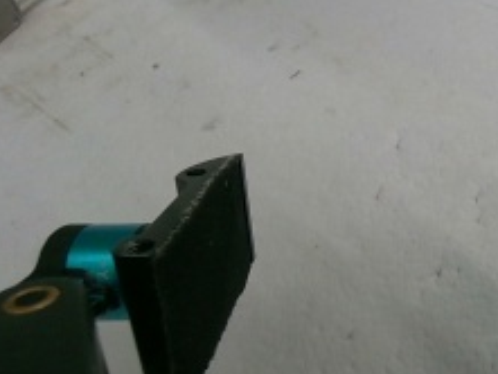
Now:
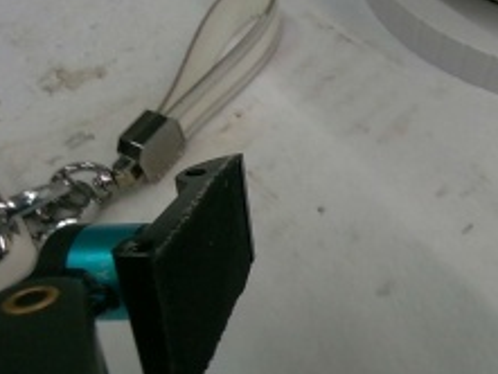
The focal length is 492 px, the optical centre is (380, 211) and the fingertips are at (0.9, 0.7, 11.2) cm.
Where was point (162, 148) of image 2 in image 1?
out of view
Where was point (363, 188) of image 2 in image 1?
[199, 46]
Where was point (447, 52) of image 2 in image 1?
out of view
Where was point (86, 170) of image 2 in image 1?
out of view
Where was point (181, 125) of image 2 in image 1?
out of view
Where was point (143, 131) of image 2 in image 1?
out of view
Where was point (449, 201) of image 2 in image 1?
[282, 54]
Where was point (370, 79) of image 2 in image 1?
out of view
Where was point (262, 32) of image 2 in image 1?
out of view
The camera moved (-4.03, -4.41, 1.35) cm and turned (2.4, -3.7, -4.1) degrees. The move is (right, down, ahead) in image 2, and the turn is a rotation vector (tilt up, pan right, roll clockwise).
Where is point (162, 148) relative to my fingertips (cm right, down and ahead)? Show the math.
Same point in image 1: out of view, so can't triangulate
Estimated depth: about 14.4 cm
Right of the camera = (x - centre x) * depth / focal length = (162 - 380) * 14.4 / 492 = -6.4 cm
Down from the camera = (y - centre y) * depth / focal length = (148 - 211) * 14.4 / 492 = -1.8 cm
Offset = (right, down, depth) - fingertips = (-6.4, -1.8, 14.4) - (0.9, 0.7, 11.2) = (-7.3, -2.5, 3.2) cm
Between the fingers? no
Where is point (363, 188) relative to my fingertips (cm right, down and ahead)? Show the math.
Same point in image 1: (199, 46)
Lens distortion: small
Corrected for the turn = (199, 46) rotated by (-2.4, 3.7, 4.1) degrees = (247, 61)
Shift in y = 61 - 188 = -127 px
Pixels from centre = 61 - 211 = -150 px
Depth = (focal length * move down - pixels from centre * move ahead) / shift = (492 * (-4.41) - (-150) * 1.35) / (-127) = (-2169.72 - (-202.5)) / (-127) = -1967.22 / (-127) = 15.5 cm
Right of the camera = (x - centre x) * depth / focal length = (363 - 380) * 15.5 / 492 = -0.5 cm
Down from the camera = (y - centre y) * depth / focal length = (188 - 211) * 15.5 / 492 = -0.7 cm
Offset = (right, down, depth) - fingertips = (-0.5, -0.7, 15.5) - (0.9, 0.7, 11.2) = (-1.4, -1.4, 4.3) cm
Between the fingers? no
